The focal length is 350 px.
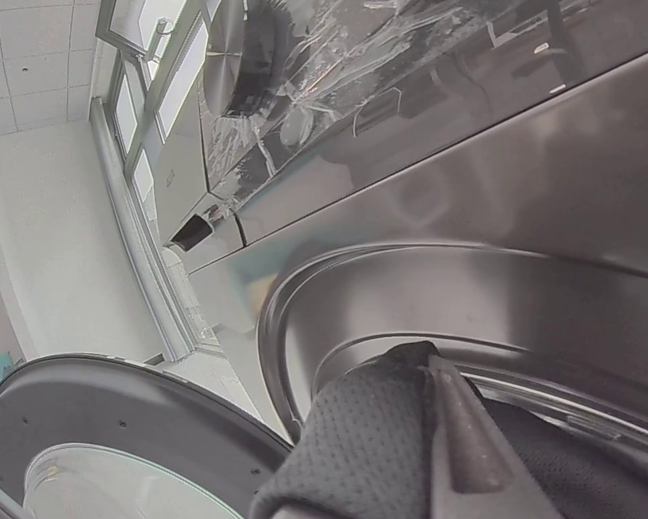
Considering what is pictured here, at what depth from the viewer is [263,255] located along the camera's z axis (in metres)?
0.210

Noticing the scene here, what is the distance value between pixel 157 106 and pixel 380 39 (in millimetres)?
2862

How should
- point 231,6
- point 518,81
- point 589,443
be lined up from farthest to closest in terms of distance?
point 231,6 → point 589,443 → point 518,81

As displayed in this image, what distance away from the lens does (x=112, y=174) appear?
3482 millimetres

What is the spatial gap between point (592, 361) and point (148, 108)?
10.186 feet

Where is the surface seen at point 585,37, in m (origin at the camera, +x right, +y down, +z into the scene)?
(0.056, -0.047, 0.051)

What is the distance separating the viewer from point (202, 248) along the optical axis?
301mm

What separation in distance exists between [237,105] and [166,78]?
2.488m

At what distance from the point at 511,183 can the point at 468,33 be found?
42 millimetres

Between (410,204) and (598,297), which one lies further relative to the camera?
(410,204)

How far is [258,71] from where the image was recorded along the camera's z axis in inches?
5.14

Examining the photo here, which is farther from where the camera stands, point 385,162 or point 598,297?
point 385,162

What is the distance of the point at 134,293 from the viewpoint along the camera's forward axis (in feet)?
11.804

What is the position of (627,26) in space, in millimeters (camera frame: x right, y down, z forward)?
(62, -47, 43)

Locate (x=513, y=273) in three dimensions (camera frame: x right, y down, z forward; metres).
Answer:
(0.058, 0.006, 0.099)

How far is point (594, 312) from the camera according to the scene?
3.32 inches

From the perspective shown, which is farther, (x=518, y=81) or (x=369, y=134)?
(x=369, y=134)

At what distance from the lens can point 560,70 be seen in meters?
0.059

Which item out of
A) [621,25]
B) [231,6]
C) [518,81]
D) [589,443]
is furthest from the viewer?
[231,6]

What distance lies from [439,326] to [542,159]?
0.087m

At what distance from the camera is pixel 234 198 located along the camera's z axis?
0.202m

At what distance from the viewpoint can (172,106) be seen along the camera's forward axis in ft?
7.417

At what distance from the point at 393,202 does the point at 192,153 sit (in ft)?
0.570
